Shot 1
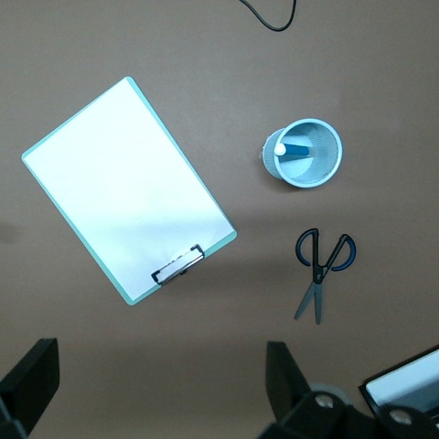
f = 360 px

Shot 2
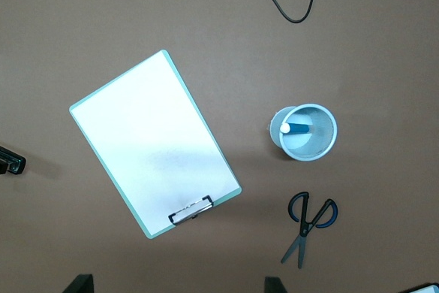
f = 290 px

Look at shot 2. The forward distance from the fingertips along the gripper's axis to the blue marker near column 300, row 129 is 0.331 m.
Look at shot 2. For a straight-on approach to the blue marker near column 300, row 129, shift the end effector 0.180 m to the right and 0.102 m up.
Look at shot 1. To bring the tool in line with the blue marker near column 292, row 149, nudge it right.
